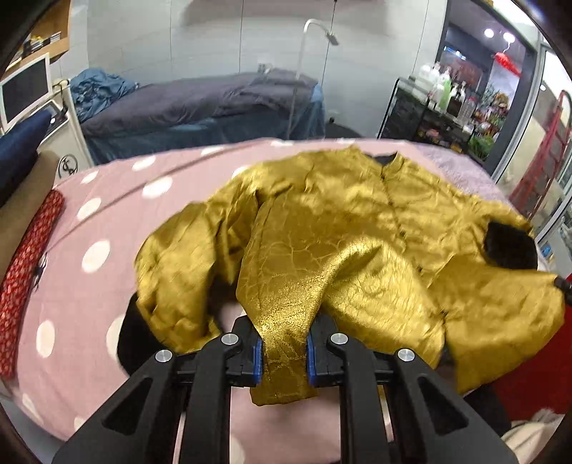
(1) Any idea how far the bottle shelf at (439, 122) is from the pink polka-dot bed cover at (107, 221)?
Solution: Approx. 1.297 m
(2) For this image, determine the depth of the pink polka-dot bed cover at (107, 221).
Solution: Approx. 0.309 m
(3) Please tell me the depth of the bottle shelf at (439, 122) as seen from the camera.
Solution: Approx. 0.762 m
(4) Distance of the point at (392, 116) from the lens?
Solution: Approx. 1.102 m
(5) Verify: the point at (419, 138) has smaller depth from the camera than the point at (389, 369).
Solution: No
(6) Estimate how far from the lens the point at (292, 94) is.
Solution: Approx. 0.764 m
